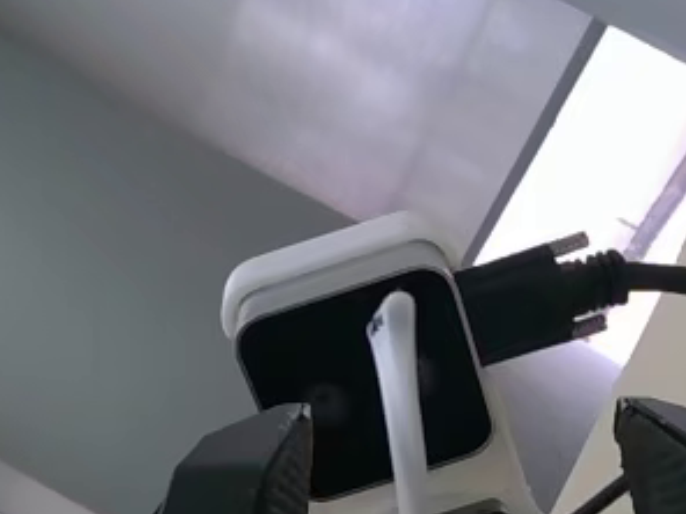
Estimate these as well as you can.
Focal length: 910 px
Tell me how far into the scene the spot at pixel (177,485) sits, measured from the camera. Tell me briefly.
Answer:
0.074m from the camera.
distance from the spot at pixel (550,285) to the spot at pixel (550,299)? Answer in a sentence.
Answer:
My estimate is 0.003m.
Check whether the spot at pixel (179,496) lies at a greater depth than the spot at pixel (550,285).
Answer:
no
